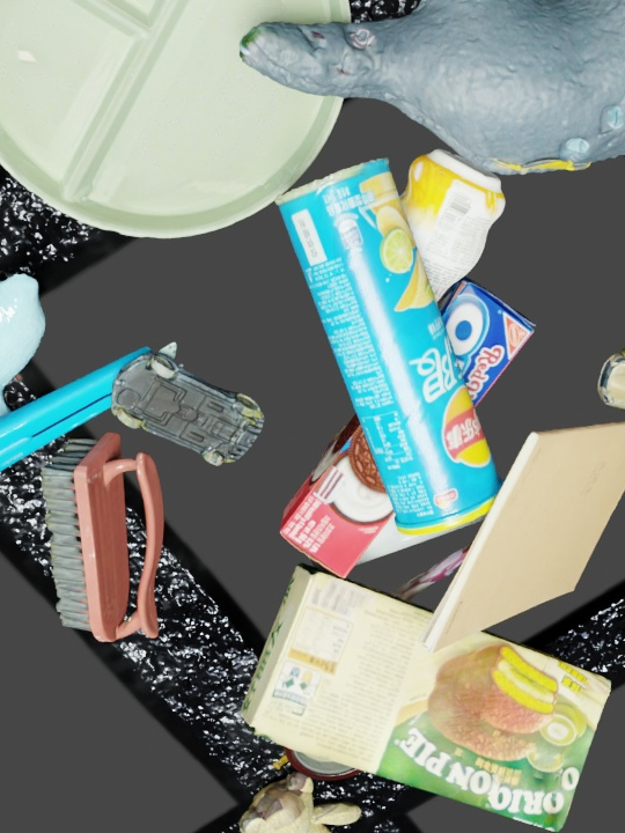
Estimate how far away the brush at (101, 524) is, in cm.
71.2
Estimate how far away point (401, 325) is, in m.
0.587
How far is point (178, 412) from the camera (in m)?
0.678
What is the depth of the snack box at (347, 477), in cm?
69.8
